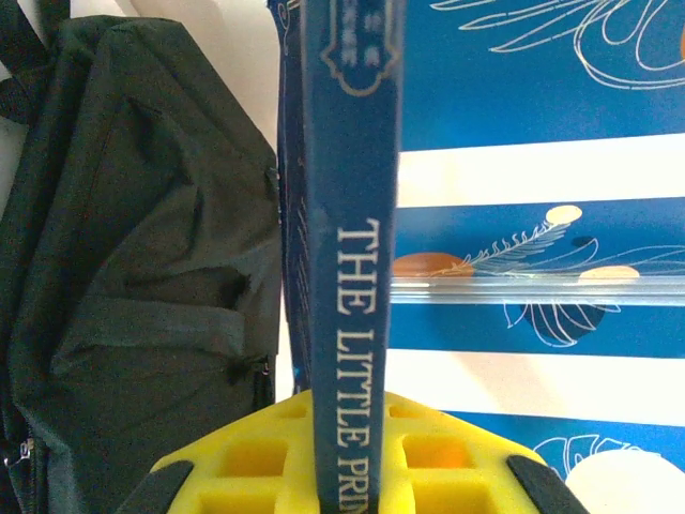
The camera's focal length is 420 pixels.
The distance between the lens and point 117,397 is 28 centimetres.
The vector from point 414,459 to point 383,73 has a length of 6 centimetres.
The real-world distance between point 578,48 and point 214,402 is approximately 47 centimetres.
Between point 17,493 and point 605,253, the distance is 80 centimetres.
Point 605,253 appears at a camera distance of 71 centimetres.
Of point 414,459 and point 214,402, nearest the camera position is point 414,459.
